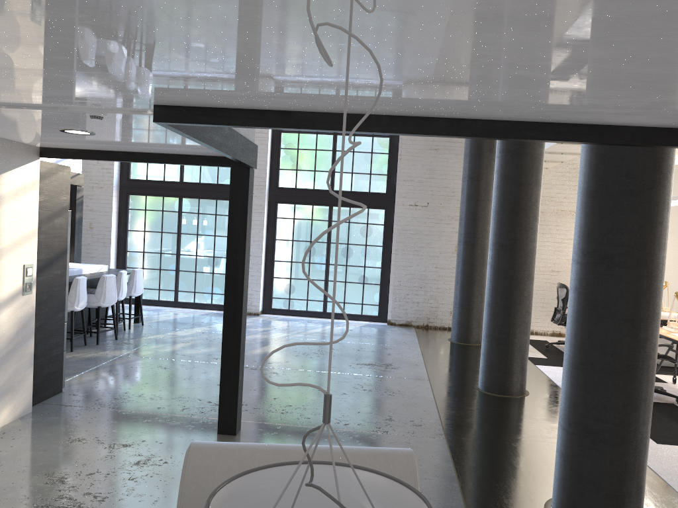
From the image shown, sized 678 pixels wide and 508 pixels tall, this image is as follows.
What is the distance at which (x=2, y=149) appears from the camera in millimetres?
4504

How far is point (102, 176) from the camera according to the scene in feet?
37.7

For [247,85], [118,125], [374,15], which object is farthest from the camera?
[118,125]

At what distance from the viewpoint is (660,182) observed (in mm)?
3387

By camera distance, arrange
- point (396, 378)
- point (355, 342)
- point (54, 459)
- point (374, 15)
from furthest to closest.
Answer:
point (355, 342)
point (396, 378)
point (54, 459)
point (374, 15)

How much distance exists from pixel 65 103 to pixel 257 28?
1.73 meters

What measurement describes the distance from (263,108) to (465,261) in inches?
288

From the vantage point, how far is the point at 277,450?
2.52m

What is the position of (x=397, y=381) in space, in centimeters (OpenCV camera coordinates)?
(69, 140, 690)

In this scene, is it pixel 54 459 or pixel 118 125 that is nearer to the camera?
pixel 118 125

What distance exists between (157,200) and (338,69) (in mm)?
10387

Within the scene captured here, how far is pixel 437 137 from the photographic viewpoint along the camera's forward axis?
1091 centimetres

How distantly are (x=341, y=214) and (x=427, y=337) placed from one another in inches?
119

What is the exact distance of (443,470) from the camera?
436 cm

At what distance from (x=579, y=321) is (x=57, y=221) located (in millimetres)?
4543

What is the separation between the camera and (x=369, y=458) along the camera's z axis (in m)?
2.53

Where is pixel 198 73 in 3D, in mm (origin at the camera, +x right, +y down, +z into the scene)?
(-521, -707, 2184)

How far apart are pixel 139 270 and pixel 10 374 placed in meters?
4.58

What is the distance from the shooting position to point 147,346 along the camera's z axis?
797cm

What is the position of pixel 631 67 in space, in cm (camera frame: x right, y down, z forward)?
(90, -60, 180)

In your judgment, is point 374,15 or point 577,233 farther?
point 577,233

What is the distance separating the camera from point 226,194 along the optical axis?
37.9ft

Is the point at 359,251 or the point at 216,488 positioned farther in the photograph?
the point at 359,251
